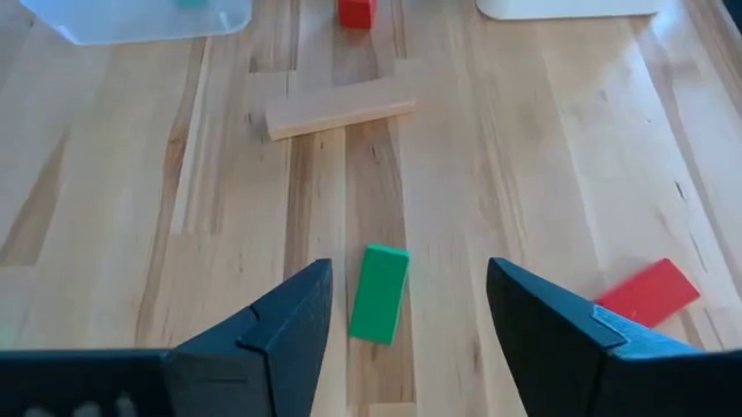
> In this photo, which way should my eyes move to go from the red block located at (655, 294) to the plain light wooden block located at (315, 111), left or right?
left
> If the camera image were accidentally flipped horizontally once, which side of the gripper would the plain light wooden block located at (315, 111) be on, right or left?
right
> Going straight to the red block located at (655, 294) from the green block located at (377, 308), does the wrist move toward the image's right or left side?
right
